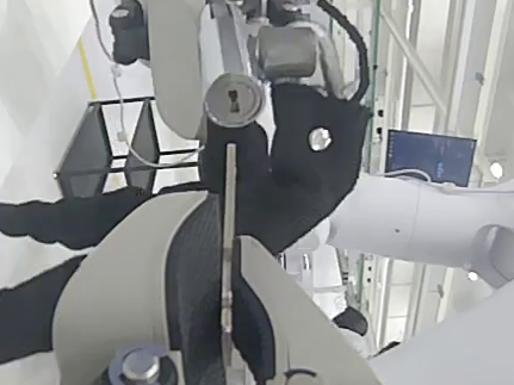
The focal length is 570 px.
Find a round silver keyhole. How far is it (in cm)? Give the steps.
Position in the image: (230, 98)
Edges: (206, 91), (260, 109)
Size in pixels = sqrt((260 - 206)^2 + (109 - 91)^2) = 57 px
Real size ≈ 1.7 cm
Depth = focal length * real size / size in pixels = 570 * 1.7 / 57 = 17.0 cm
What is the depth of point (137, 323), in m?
0.102
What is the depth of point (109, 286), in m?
0.106
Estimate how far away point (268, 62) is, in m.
0.177
